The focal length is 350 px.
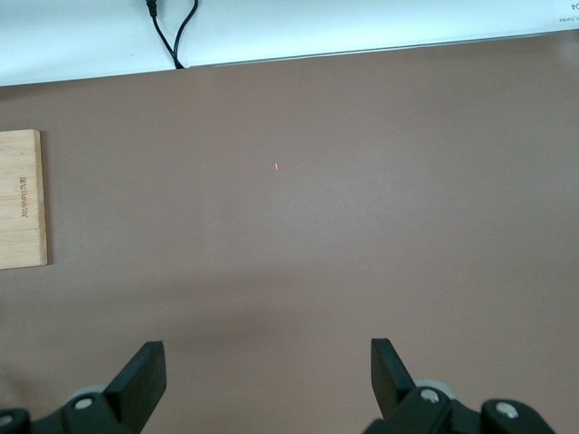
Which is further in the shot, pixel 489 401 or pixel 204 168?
pixel 204 168

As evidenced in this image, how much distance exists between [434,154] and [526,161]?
165 mm

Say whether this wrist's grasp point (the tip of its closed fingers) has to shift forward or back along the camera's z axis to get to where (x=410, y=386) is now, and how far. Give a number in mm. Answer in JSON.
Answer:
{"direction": "back", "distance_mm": 51}

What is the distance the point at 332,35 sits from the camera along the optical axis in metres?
0.62

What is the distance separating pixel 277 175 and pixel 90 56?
40.1cm

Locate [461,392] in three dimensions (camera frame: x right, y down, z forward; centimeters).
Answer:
(29.1, 29.9, 59.4)

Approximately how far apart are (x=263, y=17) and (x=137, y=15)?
227 mm

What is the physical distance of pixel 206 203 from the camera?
611 millimetres

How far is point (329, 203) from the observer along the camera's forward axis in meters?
0.61

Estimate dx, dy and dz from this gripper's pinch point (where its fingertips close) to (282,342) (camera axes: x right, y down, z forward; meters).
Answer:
(-0.005, 0.153, 0.435)

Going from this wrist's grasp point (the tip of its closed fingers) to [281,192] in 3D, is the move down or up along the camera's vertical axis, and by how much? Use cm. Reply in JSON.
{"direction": "up", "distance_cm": 10.6}

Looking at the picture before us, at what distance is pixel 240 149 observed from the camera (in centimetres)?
61.5

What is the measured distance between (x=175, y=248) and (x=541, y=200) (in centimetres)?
64.6

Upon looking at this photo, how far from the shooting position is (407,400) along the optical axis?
103 millimetres

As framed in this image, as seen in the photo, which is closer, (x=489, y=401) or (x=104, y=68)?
(x=489, y=401)

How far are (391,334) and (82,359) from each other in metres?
0.53

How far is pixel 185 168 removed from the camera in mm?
614

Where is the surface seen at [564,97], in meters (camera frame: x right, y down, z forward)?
(0.488, -0.217, 0.619)

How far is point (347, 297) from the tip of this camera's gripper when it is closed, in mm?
459

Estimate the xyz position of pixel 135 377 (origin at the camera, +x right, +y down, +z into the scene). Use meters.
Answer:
(-0.055, 0.055, 0.121)

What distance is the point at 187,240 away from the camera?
608 mm

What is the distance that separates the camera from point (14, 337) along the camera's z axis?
59.8 cm

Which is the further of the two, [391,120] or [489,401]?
[391,120]

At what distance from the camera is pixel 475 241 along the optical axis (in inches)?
23.93

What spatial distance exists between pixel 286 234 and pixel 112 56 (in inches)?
17.58
